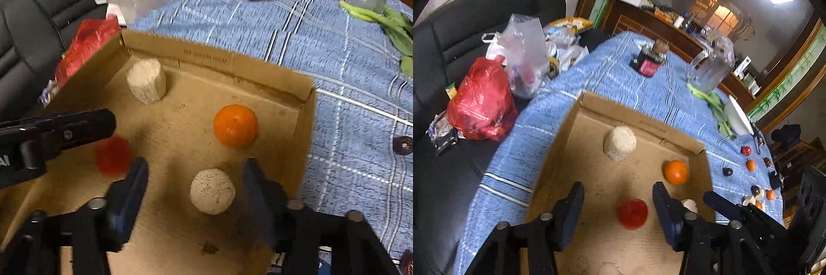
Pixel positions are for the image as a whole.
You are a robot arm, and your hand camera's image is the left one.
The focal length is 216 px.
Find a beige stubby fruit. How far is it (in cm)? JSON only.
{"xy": [147, 81], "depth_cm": 17.7}
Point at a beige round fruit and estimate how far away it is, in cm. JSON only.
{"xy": [212, 191], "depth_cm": 11.5}
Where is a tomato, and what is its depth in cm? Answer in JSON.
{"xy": [113, 156], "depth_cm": 15.5}
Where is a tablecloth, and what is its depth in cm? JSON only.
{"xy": [355, 144], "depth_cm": 14.9}
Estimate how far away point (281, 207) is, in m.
0.072
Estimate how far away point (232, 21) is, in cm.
25.9
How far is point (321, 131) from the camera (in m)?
0.164
